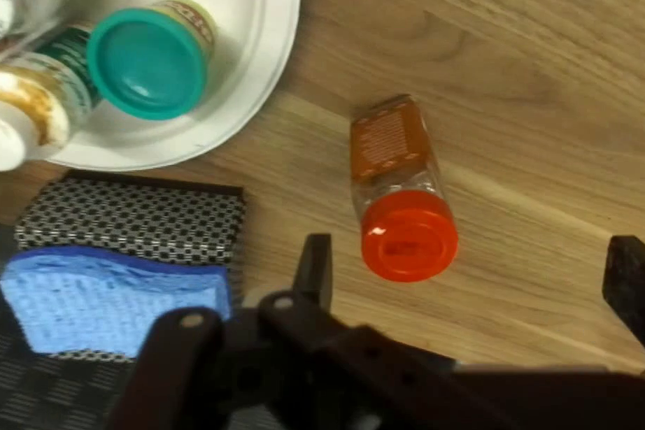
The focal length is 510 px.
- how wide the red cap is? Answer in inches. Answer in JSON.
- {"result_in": 1.6}
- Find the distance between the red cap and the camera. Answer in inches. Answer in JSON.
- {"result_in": 8.8}
